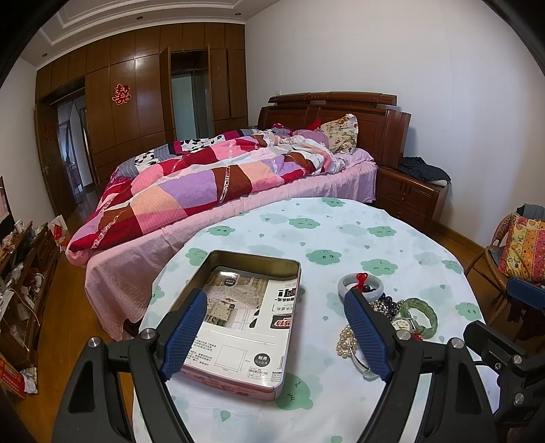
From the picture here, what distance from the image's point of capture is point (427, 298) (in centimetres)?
26.9

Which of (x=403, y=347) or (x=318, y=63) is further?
(x=318, y=63)

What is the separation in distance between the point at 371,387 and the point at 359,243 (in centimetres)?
28.9

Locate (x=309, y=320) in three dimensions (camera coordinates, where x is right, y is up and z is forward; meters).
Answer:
(0.048, -0.119, 0.272)

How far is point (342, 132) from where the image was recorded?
1526 millimetres

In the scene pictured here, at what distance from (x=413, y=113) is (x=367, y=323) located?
1903 millimetres

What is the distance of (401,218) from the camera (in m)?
1.38

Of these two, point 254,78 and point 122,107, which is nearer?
point 122,107

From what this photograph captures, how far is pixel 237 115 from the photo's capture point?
3.09 metres

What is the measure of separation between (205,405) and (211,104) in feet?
11.29

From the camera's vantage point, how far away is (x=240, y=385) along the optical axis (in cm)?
16.0

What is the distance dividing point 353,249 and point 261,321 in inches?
9.24

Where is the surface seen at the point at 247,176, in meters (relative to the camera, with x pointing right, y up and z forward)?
(-0.135, 0.294, 1.015)

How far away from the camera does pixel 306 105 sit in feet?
6.51

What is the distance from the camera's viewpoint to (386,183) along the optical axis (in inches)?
54.82

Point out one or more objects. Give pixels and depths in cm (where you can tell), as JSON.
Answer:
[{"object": "red knot", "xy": [361, 279], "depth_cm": 30.3}, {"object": "green bangle", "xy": [418, 315]}, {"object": "wristwatch", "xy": [401, 323], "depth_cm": 22.9}, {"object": "open metal tin", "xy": [290, 272], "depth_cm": 33.6}]

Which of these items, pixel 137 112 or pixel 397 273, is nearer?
pixel 397 273

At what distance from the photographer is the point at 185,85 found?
290.5cm
